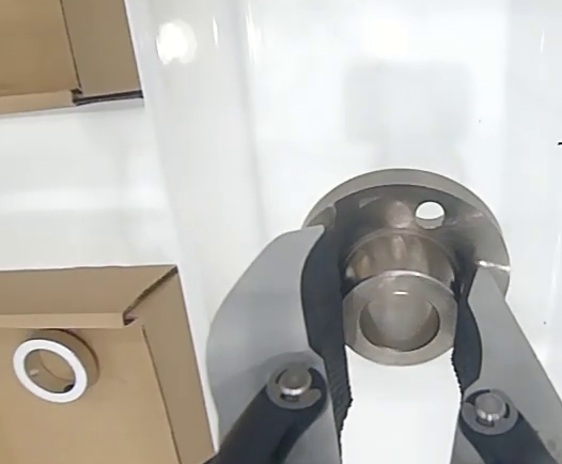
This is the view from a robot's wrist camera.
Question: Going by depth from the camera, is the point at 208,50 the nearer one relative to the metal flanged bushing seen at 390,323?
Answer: Nope.

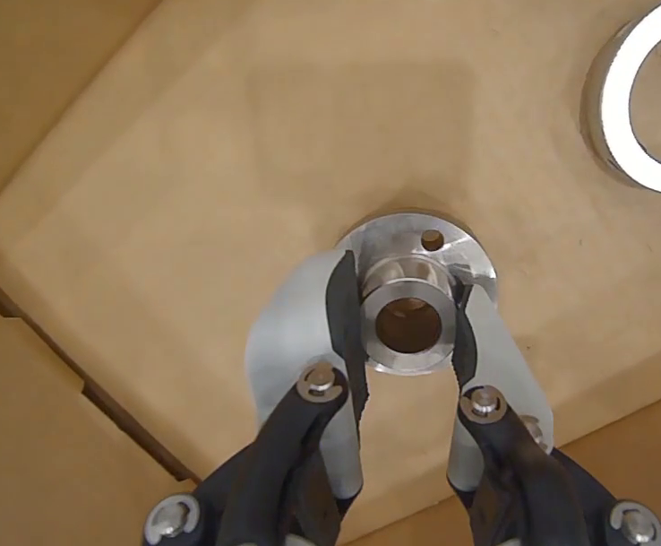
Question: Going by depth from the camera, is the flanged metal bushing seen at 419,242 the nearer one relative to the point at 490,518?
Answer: Nope.

